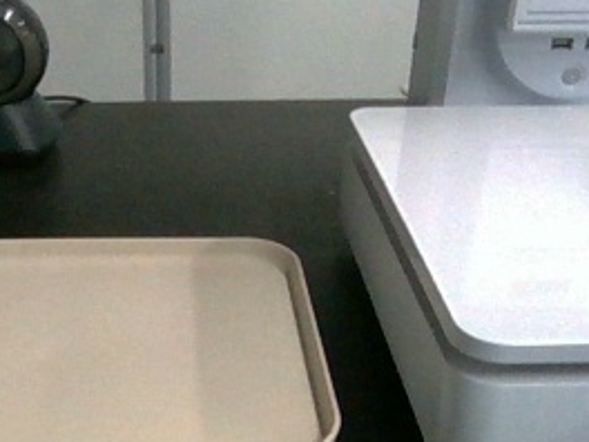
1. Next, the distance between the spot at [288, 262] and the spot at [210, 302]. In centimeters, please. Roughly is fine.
I'd say 6 centimeters.
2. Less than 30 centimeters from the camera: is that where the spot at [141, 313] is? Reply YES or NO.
NO
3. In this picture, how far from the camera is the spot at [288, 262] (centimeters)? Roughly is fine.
It's roughly 57 centimeters from the lens.
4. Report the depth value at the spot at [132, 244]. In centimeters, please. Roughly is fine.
Looks like 59 centimeters.
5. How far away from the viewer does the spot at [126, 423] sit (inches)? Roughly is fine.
17 inches, roughly.
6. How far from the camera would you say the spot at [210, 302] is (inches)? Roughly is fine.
The camera is 21 inches from the spot at [210, 302].
